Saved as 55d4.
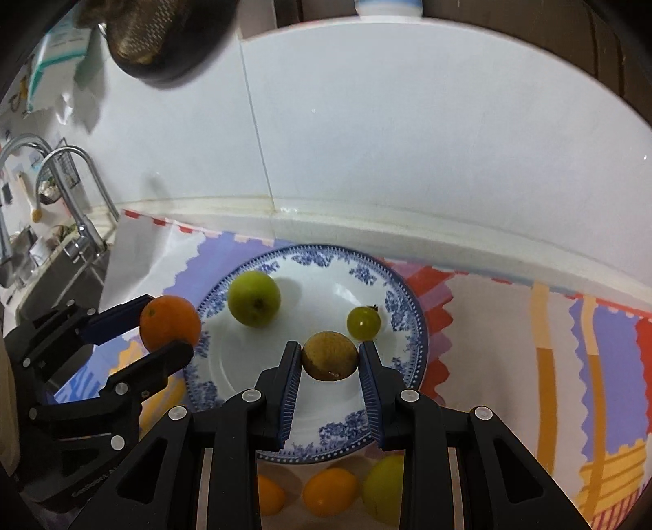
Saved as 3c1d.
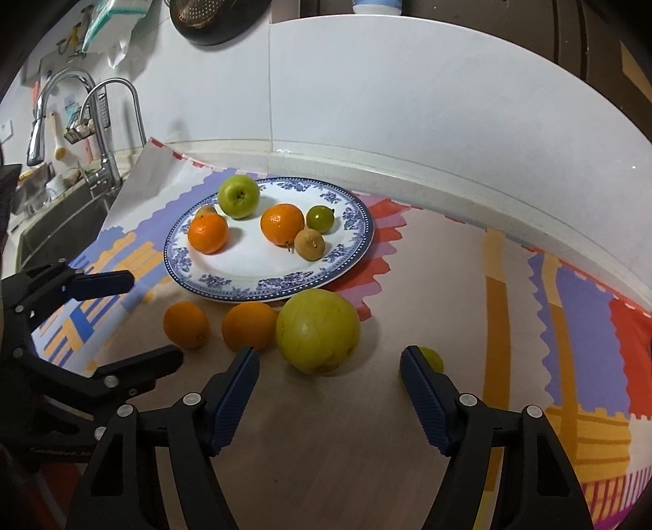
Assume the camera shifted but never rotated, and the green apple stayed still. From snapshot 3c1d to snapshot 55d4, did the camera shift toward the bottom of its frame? no
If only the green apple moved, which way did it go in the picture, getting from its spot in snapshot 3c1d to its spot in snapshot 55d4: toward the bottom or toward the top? toward the bottom
